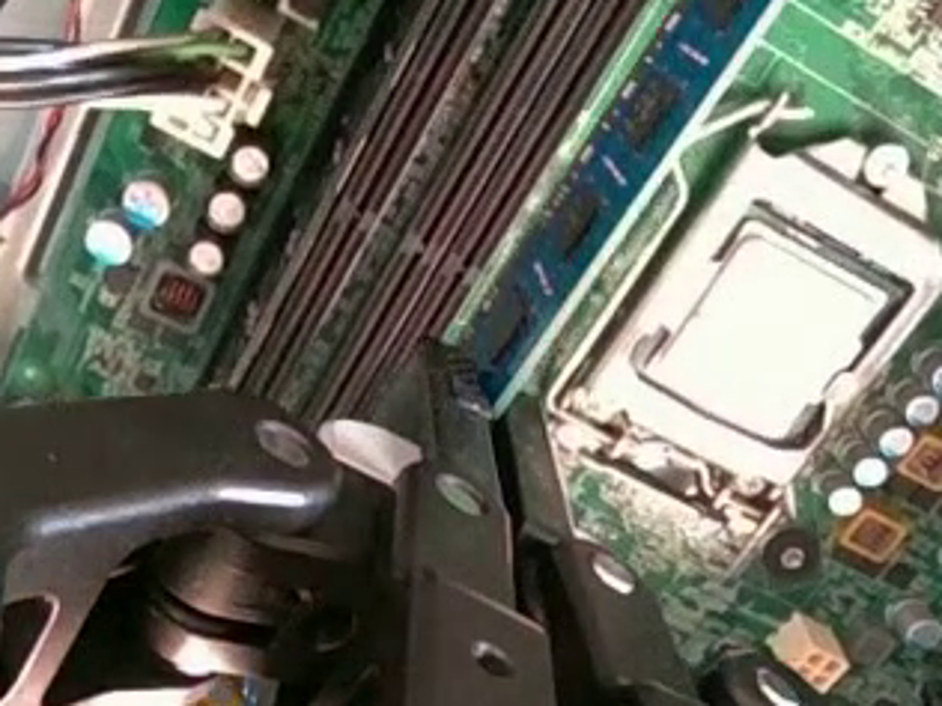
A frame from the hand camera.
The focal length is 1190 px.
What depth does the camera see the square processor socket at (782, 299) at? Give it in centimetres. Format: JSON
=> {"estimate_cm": 20.6}
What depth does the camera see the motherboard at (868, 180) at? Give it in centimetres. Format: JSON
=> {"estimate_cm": 19.8}
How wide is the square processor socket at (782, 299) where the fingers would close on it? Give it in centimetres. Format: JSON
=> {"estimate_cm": 5.6}
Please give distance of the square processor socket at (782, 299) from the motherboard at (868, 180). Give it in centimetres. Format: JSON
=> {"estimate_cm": 2.4}
